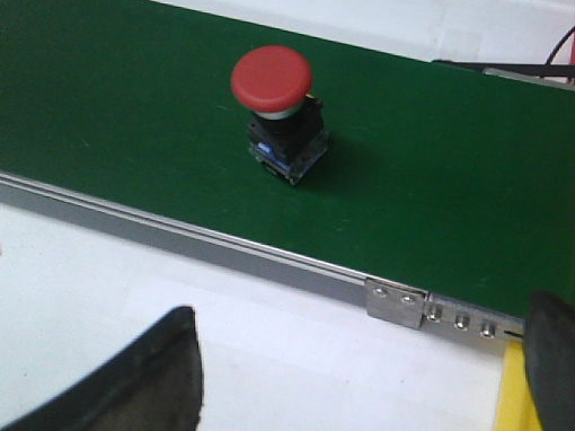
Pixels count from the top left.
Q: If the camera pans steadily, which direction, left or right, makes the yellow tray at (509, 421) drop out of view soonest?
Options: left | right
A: left
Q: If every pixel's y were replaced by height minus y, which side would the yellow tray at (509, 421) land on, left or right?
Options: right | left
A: right
